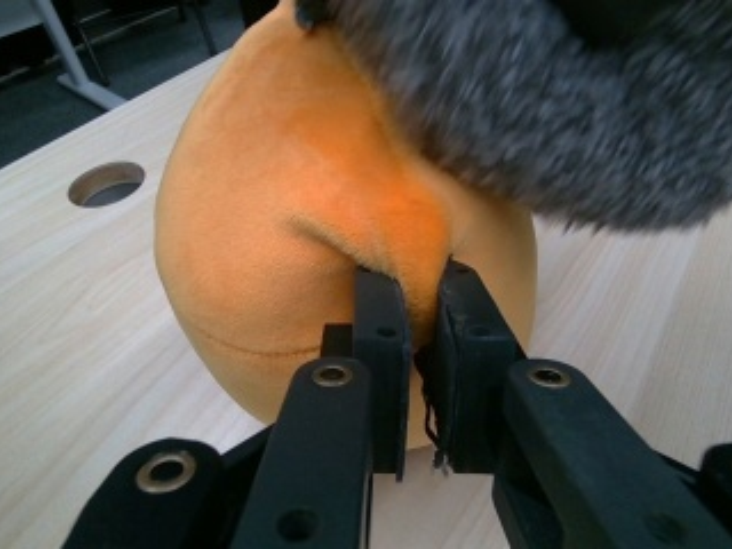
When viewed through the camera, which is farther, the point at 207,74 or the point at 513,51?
the point at 207,74

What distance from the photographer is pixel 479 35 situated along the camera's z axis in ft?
0.278

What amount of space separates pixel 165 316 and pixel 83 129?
222 millimetres

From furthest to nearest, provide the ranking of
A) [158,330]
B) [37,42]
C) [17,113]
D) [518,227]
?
[37,42] → [17,113] → [158,330] → [518,227]

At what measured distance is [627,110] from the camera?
9.0 centimetres

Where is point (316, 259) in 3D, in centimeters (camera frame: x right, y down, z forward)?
(-1.0, -0.3, 9.7)

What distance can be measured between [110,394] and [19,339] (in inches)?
2.58

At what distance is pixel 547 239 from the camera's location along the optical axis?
269 millimetres

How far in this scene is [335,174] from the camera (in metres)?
0.094

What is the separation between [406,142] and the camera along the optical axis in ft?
0.314

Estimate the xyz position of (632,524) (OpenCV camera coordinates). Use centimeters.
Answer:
(2.5, 2.4, 4.6)

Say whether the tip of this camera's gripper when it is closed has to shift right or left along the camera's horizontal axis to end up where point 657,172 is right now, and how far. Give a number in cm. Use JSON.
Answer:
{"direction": "right", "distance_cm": 4.5}

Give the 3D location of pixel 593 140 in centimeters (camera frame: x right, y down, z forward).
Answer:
(4.1, -2.4, 9.0)

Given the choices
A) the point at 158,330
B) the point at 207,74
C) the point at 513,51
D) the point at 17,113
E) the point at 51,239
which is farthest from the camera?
the point at 17,113

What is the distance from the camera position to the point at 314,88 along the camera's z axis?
96 mm

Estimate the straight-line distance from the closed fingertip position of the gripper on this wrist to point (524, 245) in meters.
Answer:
0.036

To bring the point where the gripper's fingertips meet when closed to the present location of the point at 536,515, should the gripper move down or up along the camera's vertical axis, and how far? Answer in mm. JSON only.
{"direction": "down", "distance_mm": 26}

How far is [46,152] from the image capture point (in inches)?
14.19

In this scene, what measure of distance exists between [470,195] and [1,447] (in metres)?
0.218

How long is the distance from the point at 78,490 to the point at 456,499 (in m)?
0.143

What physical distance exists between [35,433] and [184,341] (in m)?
0.069

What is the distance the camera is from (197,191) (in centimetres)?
10.2

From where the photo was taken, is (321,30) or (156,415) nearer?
(321,30)

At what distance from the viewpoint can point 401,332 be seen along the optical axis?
0.258ft

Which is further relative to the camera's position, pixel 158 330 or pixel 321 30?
pixel 158 330

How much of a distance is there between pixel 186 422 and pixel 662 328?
21.5cm

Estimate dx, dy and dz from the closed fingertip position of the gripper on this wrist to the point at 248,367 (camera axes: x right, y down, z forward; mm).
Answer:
(-37, 14, 0)
